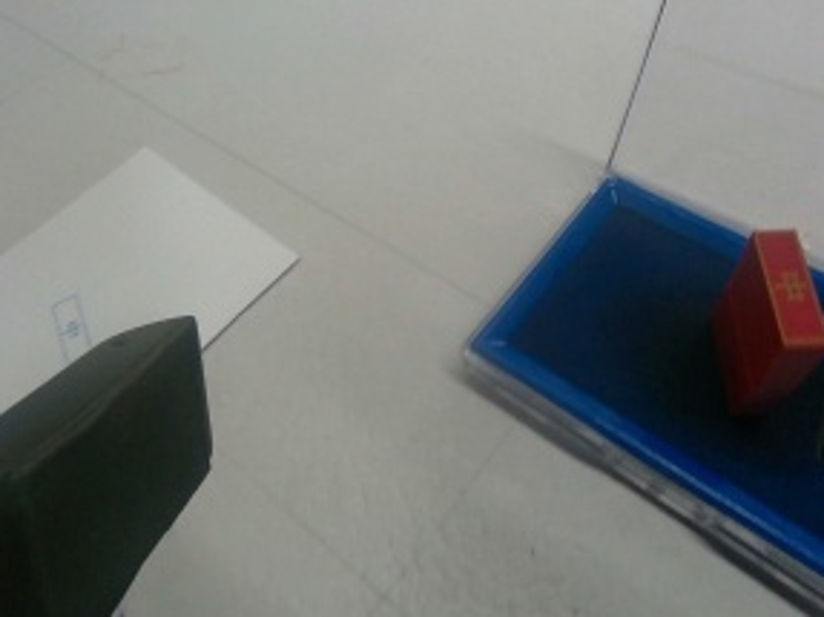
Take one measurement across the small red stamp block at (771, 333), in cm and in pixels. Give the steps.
True size: about 4.2 cm
Edges: (751, 235), (785, 398)
Size in the image = sqrt((785 - 751)^2 + (398 - 235)^2) = 167 px
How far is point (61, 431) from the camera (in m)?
0.061
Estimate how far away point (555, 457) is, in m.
0.187
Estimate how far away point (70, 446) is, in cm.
6.1
